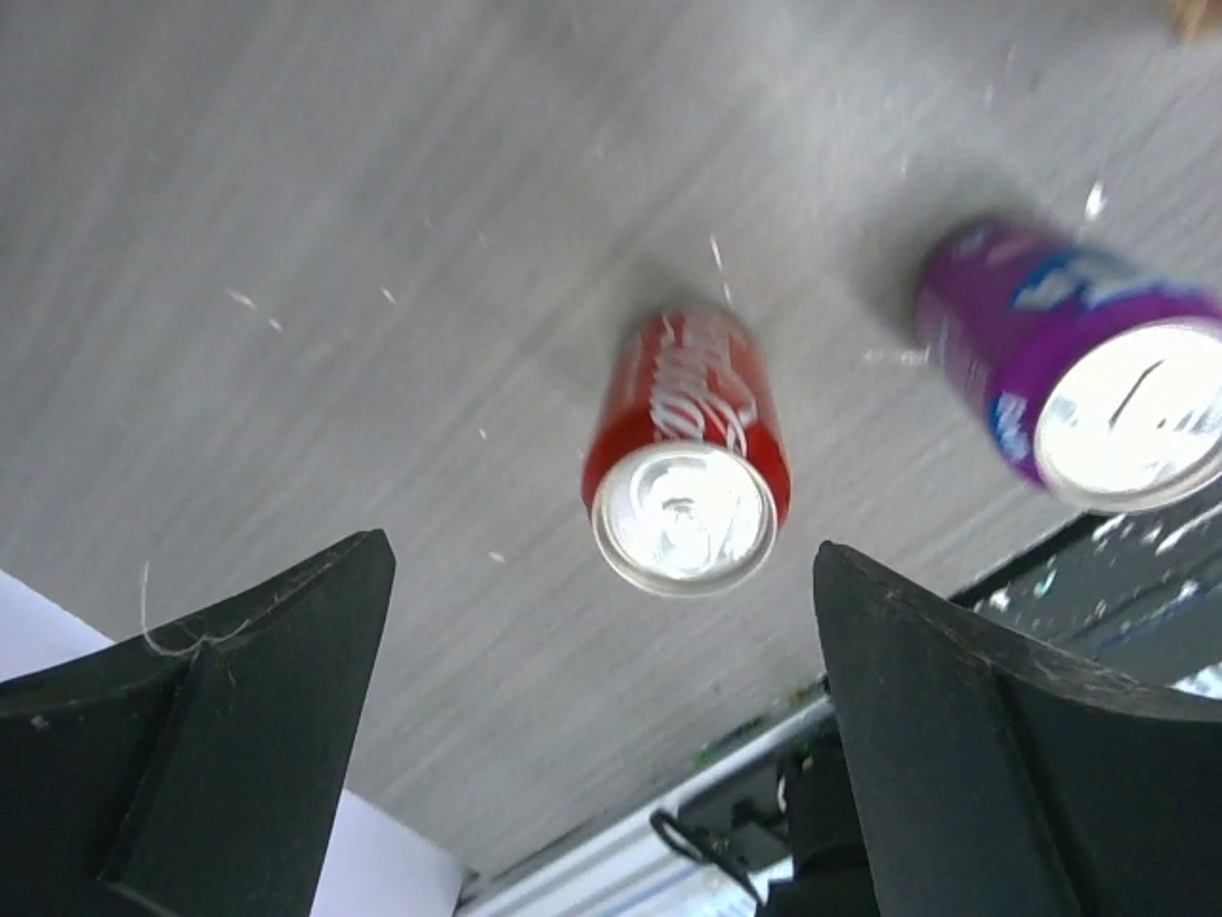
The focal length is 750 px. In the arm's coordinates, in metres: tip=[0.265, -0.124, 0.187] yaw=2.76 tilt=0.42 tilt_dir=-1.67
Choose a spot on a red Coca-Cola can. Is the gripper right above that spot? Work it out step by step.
Red Coca-Cola can: pixel (684, 482)
Going straight down, the gripper lands at: (642, 371)
Error right in the image ≈ 0.015 m
Error up in the image ≈ -0.020 m
Image right, in the arm's axes = (cos(yaw), sin(yaw)) = (cos(2.76), sin(2.76)) = (-0.928, 0.372)
Image up, in the arm's axes = (-sin(yaw), cos(yaw)) = (-0.372, -0.928)
Move = error right × image right + error up × image up = 0.015 × (-0.928, 0.372) + (-0.020) × (-0.372, -0.928) = (-0.006, 0.024) m
Target = tip + move = (0.265, -0.124) + (-0.006, 0.024) = (0.259, -0.100) m
Length of the move = √((-0.006)² + 0.024²) = 0.025 m
Lined up (within 0.02 m)? 0.025 ≥ 0.02, so no
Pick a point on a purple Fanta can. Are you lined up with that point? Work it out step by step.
Purple Fanta can: pixel (1083, 354)
Going straight down, the gripper lands at: (642, 371)
Error right in the image ≈ 0.114 m
Error up in the image ≈ 0.023 m
Image right, in the arm's axes = (cos(yaw), sin(yaw)) = (cos(2.76), sin(2.76)) = (-0.928, 0.372)
Image up, in the arm's axes = (-sin(yaw), cos(yaw)) = (-0.372, -0.928)
Move = error right × image right + error up × image up = 0.114 × (-0.928, 0.372) + 0.023 × (-0.372, -0.928) = (-0.114, 0.021) m
Target = tip + move = (0.265, -0.124) + (-0.114, 0.021) = (0.151, -0.103) m
Length of the move = √((-0.114)² + 0.021²) = 0.116 m
Lined up (within 0.02 m)? 0.116 ≥ 0.02, so no
